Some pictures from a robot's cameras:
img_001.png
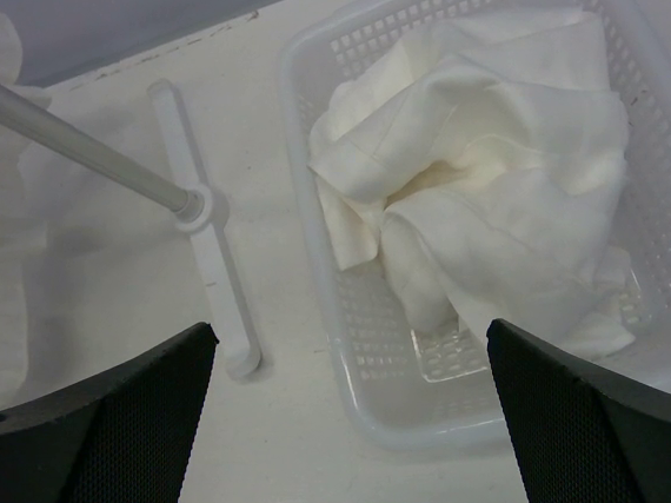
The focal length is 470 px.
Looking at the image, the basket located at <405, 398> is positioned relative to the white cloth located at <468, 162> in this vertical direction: down.
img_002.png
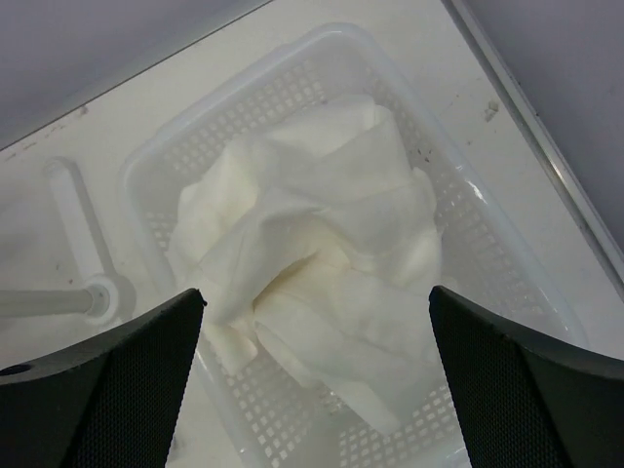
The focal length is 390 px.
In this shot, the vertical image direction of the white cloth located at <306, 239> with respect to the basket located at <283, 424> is up.
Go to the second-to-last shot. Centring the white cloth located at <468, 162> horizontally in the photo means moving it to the left.
